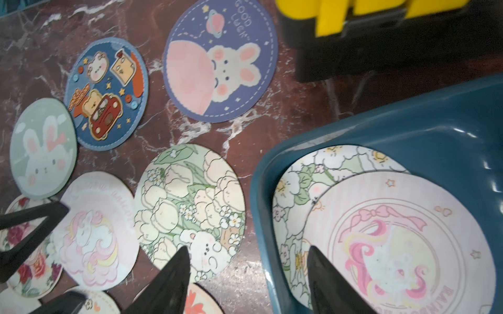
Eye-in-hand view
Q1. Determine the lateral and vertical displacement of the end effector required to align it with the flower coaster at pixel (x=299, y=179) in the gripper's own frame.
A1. The sideways and vertical offset from the gripper's axis to the flower coaster at pixel (x=299, y=179) is 6.3 cm to the right and 3.5 cm down.

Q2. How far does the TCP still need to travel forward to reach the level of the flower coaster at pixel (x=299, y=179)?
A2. Estimated 11.9 cm.

